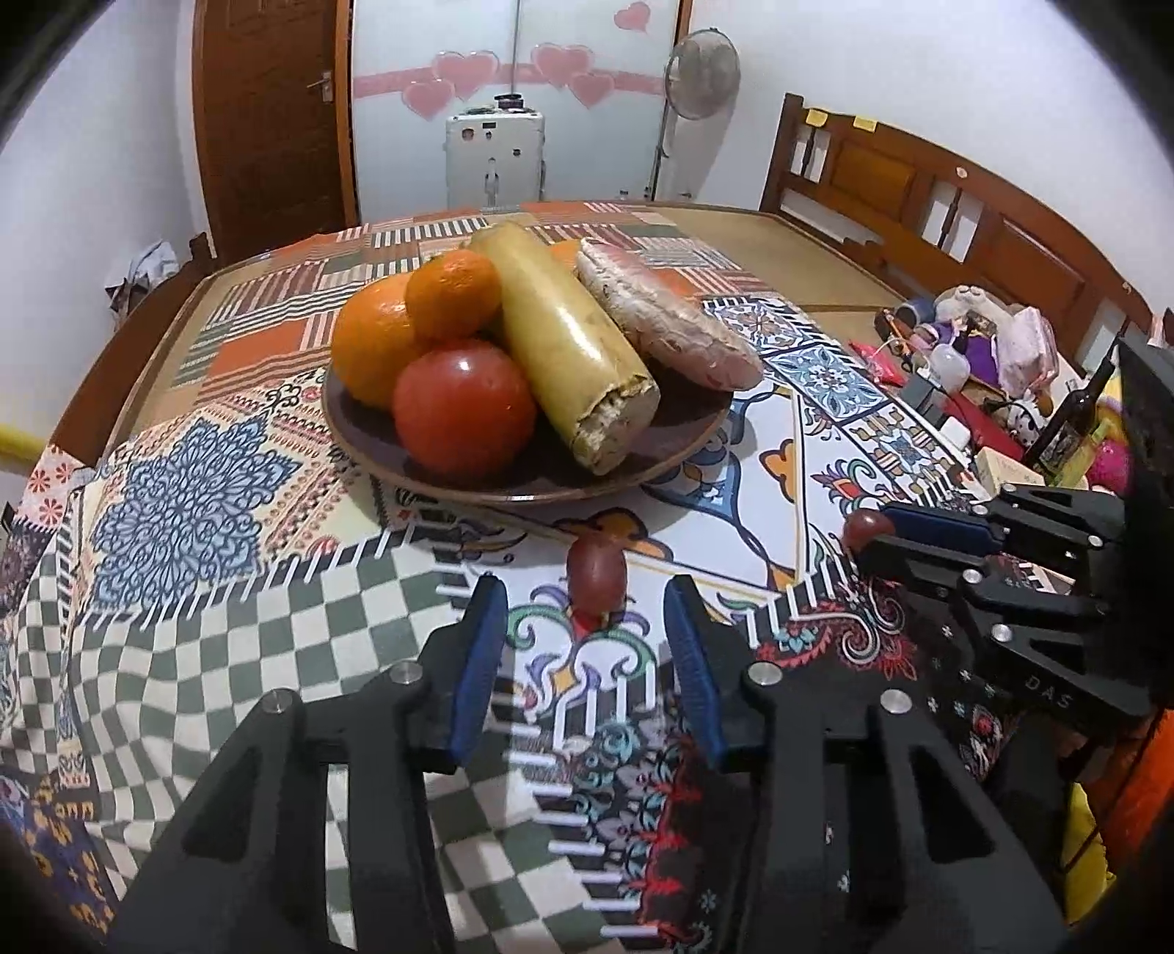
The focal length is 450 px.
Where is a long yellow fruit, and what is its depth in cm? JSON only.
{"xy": [593, 385], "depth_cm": 13.2}
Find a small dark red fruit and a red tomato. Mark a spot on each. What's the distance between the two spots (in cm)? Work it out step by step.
Small dark red fruit: at (596, 568), depth ≈ 13.8 cm
Red tomato: at (462, 405), depth ≈ 13.3 cm
Offset in the image plane ≈ 6.5 cm
Depth offset = 13.8 - 13.3 = 0.5 cm
Total distance = sqrt(offset in the image plane^2 + depth offset^2) = sqrt(6.5^2 + 0.5^2) = 6.5 cm
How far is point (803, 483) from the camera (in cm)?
19.2
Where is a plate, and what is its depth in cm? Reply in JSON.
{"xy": [544, 475], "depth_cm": 16.0}
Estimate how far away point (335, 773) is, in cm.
9.5
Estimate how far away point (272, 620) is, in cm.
12.7
